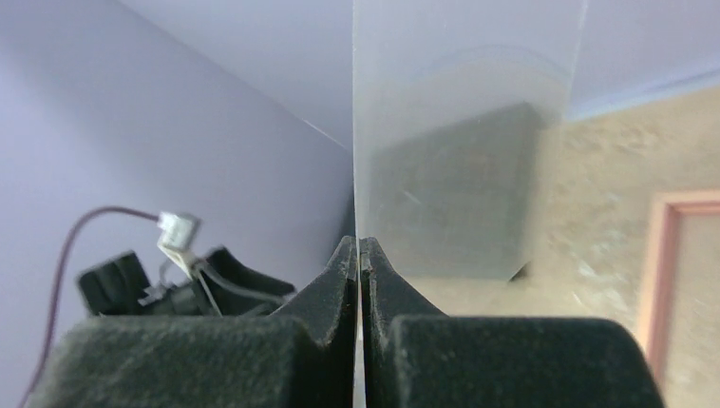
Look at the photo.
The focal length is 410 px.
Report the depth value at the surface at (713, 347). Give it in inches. 15.4 inches.
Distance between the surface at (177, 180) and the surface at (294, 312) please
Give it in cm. 79.6 centimetres.
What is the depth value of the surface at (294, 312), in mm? 82 millimetres.
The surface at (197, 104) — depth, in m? 0.832 metres.
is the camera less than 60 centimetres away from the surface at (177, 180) No.
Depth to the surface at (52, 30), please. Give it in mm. 697 millimetres.
